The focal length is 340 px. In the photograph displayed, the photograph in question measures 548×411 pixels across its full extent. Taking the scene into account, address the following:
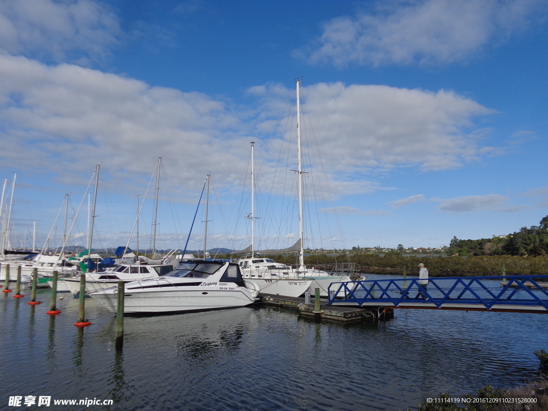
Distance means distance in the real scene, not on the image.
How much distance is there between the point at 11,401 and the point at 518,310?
16843 mm

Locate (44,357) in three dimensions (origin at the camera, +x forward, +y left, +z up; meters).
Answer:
(12.28, 8.36, -5.53)

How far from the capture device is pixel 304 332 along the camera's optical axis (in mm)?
16516

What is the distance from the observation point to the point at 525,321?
60.3ft

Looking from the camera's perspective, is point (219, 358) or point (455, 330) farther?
point (455, 330)

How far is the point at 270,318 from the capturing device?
20.0 meters

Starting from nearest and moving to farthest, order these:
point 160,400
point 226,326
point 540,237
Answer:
point 160,400
point 226,326
point 540,237

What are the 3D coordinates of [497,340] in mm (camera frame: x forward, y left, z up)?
(14633, -9733, -5872)

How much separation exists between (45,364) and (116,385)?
3624 millimetres

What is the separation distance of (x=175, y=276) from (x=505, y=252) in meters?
78.2

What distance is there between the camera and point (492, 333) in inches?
628

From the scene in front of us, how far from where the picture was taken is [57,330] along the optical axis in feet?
52.9

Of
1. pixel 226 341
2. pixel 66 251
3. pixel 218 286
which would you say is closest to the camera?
pixel 226 341

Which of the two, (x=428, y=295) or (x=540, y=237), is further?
(x=540, y=237)

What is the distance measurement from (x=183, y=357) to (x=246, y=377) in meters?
3.11

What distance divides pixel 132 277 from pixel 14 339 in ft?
35.8

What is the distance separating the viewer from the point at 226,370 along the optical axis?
37.1 ft

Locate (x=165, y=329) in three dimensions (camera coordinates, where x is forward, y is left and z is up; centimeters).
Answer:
(1664, 538, -612)

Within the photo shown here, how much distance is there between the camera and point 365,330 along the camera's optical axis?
16656 millimetres

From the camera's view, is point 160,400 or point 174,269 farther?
point 174,269

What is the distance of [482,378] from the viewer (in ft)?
33.9

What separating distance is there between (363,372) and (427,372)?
2.12m

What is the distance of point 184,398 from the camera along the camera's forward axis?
29.9 feet
